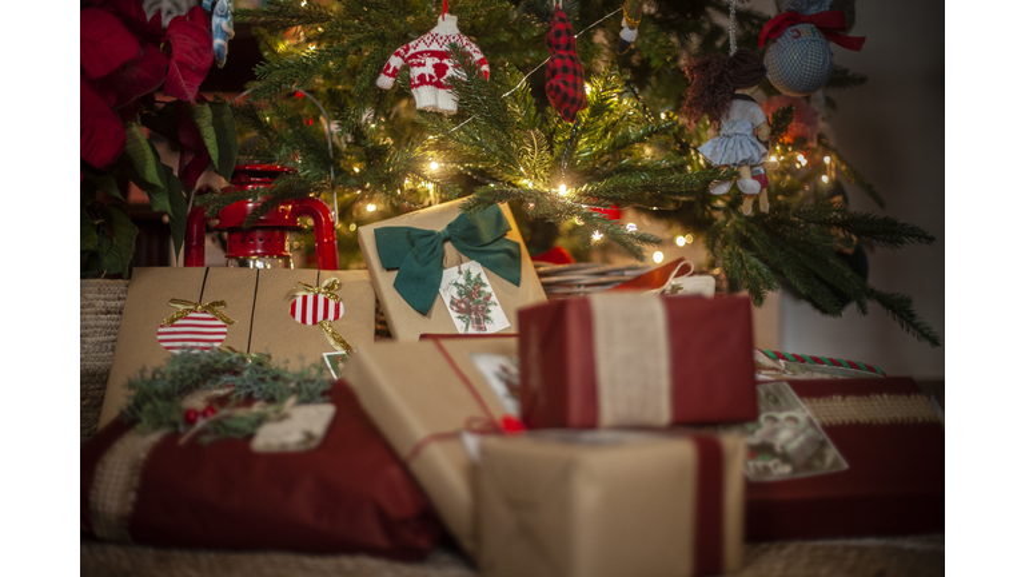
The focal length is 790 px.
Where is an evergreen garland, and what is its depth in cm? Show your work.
Pixel: (219, 375)
Opposite edges: (128, 400), (328, 383)
Size in the image = √((328 − 128)² + (400 − 383)²) = 201 px
True size ≈ 16.7 cm
Distance from the camera = focal length × true size / size in the image = 790 × 16.7 / 201 = 65.6 cm
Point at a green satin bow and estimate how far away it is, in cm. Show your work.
Pixel: (431, 253)
Opposite edges: (382, 265), (517, 242)
Size in the image = √((517 − 382)² + (265 − 242)²) = 137 px
True size ≈ 15.3 cm
Distance from the camera = focal length × true size / size in the image = 790 × 15.3 / 137 = 88.2 cm
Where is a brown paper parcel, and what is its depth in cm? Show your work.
Pixel: (240, 307)
Opposite edges: (118, 331), (371, 299)
Size in the image = √((371 − 118)² + (331 − 299)²) = 255 px
True size ≈ 27.1 cm
Distance from the camera = focal length × true size / size in the image = 790 × 27.1 / 255 = 84.0 cm
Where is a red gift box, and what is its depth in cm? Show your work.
Pixel: (264, 493)
Opposite edges: (83, 488), (425, 498)
Size in the image = √((425 − 83)² + (498 − 488)²) = 342 px
True size ≈ 24.2 cm
Distance from the camera = focal length × true size / size in the image = 790 × 24.2 / 342 = 55.9 cm
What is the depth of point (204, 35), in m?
0.80
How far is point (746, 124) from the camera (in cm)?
82.4
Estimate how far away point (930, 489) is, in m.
0.59
